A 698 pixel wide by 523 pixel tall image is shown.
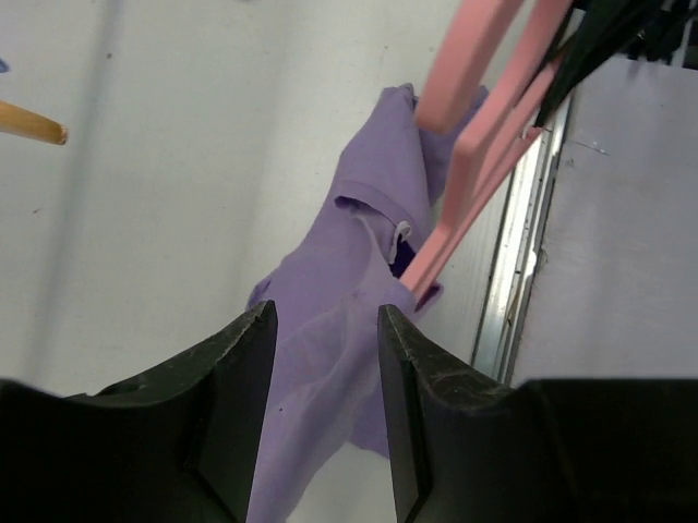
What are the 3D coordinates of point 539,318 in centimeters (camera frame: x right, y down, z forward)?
(19.6, 5.3, 42.1)

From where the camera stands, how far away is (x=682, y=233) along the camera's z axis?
406 mm

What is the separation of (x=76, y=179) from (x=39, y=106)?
0.352 ft

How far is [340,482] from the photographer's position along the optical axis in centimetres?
44.6

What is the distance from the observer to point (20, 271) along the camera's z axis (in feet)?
1.685

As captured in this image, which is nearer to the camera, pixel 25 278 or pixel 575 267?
pixel 575 267

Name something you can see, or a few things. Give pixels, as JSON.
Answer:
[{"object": "t-shirt", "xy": [349, 251]}, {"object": "hanger", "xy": [480, 143]}]

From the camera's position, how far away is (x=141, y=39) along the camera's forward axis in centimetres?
50.3

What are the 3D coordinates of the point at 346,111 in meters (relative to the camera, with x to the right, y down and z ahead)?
(0.006, -0.166, 0.462)

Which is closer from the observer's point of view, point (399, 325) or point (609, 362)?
point (399, 325)

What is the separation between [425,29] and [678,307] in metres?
0.375

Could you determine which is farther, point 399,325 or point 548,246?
point 548,246

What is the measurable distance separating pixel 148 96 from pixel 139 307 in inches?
9.74

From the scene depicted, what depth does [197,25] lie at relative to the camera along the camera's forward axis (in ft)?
1.615

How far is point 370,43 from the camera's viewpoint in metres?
0.461

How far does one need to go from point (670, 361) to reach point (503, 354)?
15.2 cm

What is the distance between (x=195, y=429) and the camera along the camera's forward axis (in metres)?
0.077

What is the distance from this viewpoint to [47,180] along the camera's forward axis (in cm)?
51.4
